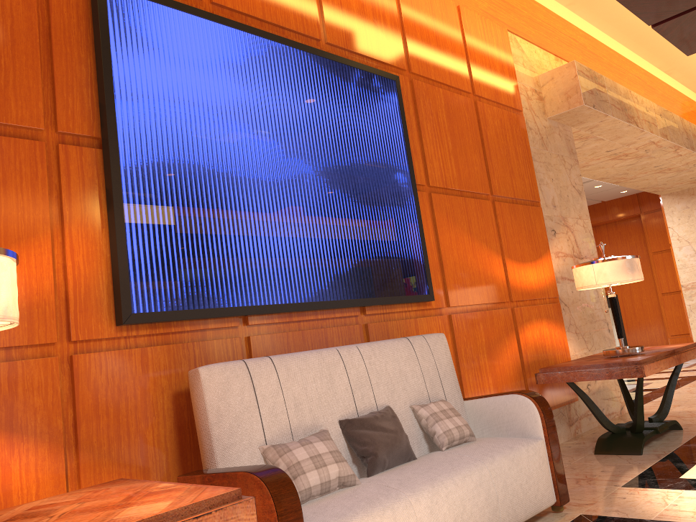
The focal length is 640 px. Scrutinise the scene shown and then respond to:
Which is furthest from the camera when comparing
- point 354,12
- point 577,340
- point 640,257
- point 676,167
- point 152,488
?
point 640,257

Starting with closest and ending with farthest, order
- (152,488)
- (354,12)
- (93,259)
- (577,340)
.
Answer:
(152,488)
(93,259)
(354,12)
(577,340)

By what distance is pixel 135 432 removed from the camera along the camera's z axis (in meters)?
2.43

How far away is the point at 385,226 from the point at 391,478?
1541 mm

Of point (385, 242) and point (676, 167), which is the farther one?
point (676, 167)

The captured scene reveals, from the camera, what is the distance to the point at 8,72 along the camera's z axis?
7.63ft

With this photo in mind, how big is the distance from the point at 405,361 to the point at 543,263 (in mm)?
2357

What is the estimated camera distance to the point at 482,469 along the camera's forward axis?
273 cm

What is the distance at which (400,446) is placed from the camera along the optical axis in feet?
9.17

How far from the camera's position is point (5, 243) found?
7.26 ft

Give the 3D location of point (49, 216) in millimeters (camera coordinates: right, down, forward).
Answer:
(-1106, -165, 2364)

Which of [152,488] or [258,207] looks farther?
[258,207]

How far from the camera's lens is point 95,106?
8.38ft

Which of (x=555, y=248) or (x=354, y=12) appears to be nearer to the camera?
(x=354, y=12)

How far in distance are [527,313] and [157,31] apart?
3263mm

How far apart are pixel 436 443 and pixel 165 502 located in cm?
163

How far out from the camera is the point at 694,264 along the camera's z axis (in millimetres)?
10591

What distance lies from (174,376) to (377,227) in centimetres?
149

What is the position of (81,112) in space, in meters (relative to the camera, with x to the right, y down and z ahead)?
(-1.05, -0.59, 2.51)

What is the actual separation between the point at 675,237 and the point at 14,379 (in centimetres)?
1093

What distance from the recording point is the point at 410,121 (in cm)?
415

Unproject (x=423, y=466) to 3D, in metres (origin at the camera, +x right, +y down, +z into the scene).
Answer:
(0.32, 0.86, 2.70)

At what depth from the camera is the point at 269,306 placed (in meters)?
2.93
